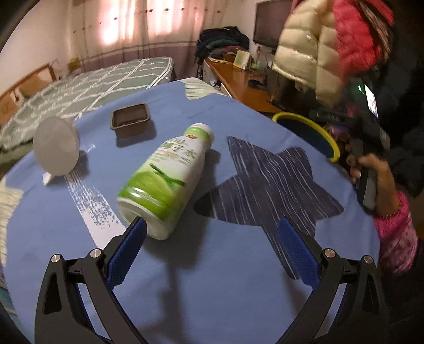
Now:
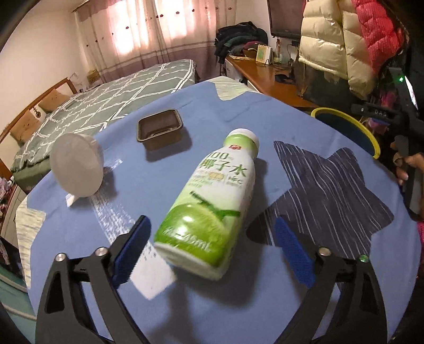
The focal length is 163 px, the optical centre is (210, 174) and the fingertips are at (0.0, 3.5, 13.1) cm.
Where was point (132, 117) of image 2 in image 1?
[107, 108]
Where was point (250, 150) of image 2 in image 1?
[203, 140]
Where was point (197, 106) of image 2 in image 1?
[166, 103]
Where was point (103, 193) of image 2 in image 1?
[77, 172]
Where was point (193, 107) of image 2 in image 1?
[161, 103]
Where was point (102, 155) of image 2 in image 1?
[79, 140]
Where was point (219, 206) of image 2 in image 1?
[169, 176]
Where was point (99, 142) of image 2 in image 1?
[77, 127]
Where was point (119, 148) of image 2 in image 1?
[94, 134]
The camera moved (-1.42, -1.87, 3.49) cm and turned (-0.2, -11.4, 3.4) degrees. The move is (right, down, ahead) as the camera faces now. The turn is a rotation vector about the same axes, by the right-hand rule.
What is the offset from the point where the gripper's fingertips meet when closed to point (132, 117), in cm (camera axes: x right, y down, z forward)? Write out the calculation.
Match in image 1: (107, 108)
Lens distortion: too large to triangulate
Depth by eye ~ 27.5 cm
Right of the camera ~ -14.9 cm
Down from the camera ~ -11.0 cm
From the fingertips = (right, down, depth) - fingertips = (-14.9, -11.0, 27.5) - (0.0, 3.5, 13.1) = (-14.9, -14.5, 14.4) cm
Is that point where the fingertips would close? no
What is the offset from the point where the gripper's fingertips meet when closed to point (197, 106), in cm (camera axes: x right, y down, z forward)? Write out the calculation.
Match in image 1: (166, 103)
Lens distortion: small
Without the rotation = (166, 103) rotated by (0.2, 11.4, -3.4) degrees = (195, 107)
Shift in x = 195 - 197 = -2 px, too small to triangulate
Depth by eye ~ 29.1 cm
Right of the camera ~ -2.4 cm
Down from the camera ~ -13.0 cm
From the fingertips = (right, down, depth) - fingertips = (-2.4, -13.0, 29.1) - (0.0, 3.5, 13.1) = (-2.4, -16.5, 16.0) cm
Is that point where the fingertips would close? no
